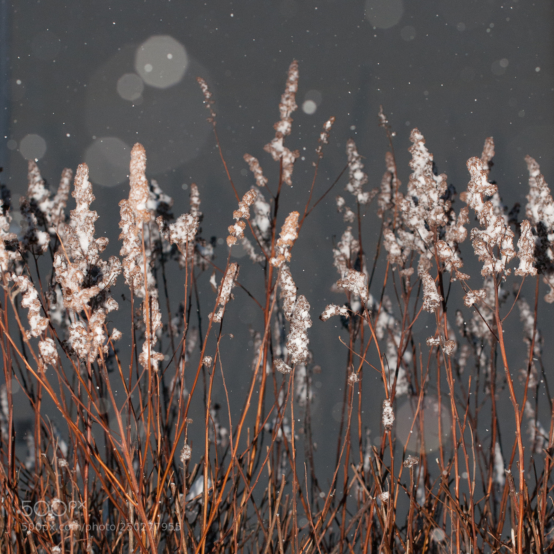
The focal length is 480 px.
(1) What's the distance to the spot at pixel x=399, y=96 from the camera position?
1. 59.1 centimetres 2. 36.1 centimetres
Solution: 1
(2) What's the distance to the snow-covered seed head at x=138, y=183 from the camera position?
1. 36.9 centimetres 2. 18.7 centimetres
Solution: 1
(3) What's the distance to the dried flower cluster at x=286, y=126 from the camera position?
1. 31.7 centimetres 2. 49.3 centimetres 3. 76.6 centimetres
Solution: 2
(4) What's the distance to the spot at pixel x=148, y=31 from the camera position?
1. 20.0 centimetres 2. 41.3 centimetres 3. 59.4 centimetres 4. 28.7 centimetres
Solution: 3
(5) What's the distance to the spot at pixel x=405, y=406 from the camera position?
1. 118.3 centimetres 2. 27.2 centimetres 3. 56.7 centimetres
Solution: 3
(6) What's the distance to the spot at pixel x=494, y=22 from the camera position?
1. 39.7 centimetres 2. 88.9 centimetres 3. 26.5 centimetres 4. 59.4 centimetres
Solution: 4
